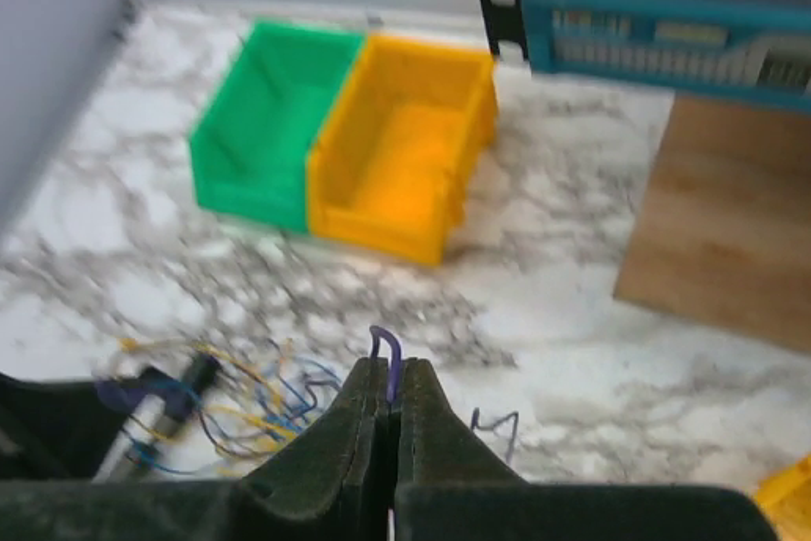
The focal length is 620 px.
Determine the physical width of the adjoining yellow bin at (409, 123). Round it.
Best guess: 13 cm.
Quick check: how far is the wooden board at (755, 239) from the adjoining yellow bin at (409, 123)? Round it.
32 cm or so.
nearer the camera? the adjoining yellow bin at (409, 123) or the wooden board
Should be the wooden board.
